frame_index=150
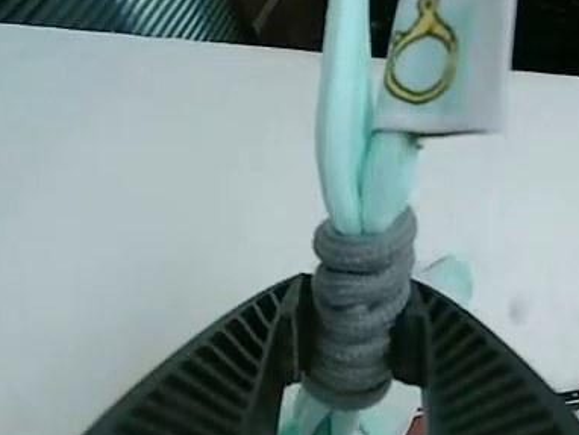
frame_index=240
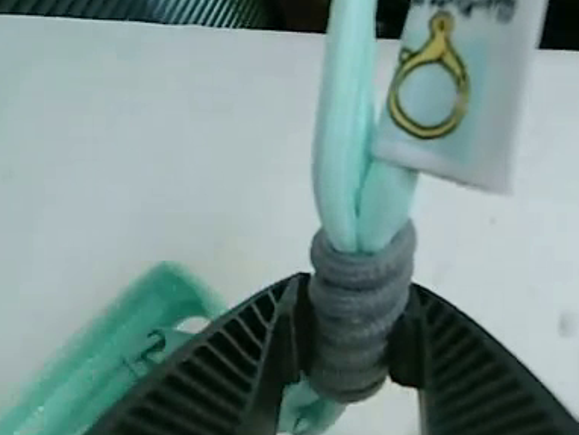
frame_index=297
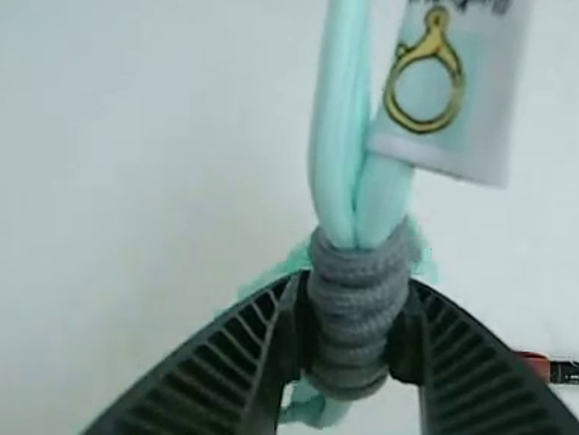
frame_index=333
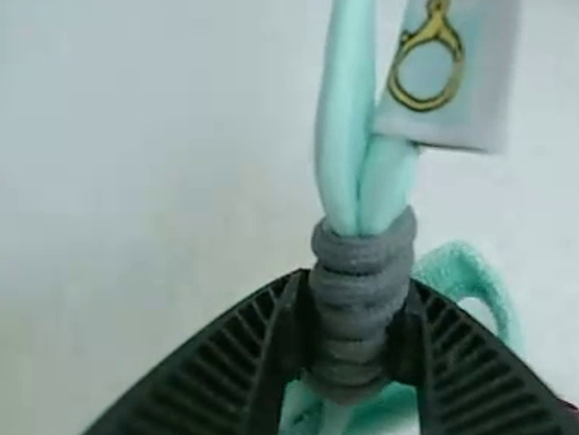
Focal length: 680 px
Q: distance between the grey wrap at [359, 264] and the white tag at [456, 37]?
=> 43 mm.
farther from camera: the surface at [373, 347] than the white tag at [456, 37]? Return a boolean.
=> True
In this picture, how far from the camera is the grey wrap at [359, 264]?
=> 123 mm.
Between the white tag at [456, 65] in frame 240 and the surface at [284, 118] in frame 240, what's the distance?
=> 377 mm.
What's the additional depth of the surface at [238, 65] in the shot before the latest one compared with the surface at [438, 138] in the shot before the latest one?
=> 348 mm.
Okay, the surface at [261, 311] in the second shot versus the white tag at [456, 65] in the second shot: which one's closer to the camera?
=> The white tag at [456, 65] in the second shot.
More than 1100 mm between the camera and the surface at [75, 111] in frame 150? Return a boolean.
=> False
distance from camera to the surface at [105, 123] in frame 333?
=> 420 mm.
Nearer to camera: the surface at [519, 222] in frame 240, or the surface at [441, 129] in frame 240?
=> The surface at [441, 129] in frame 240.
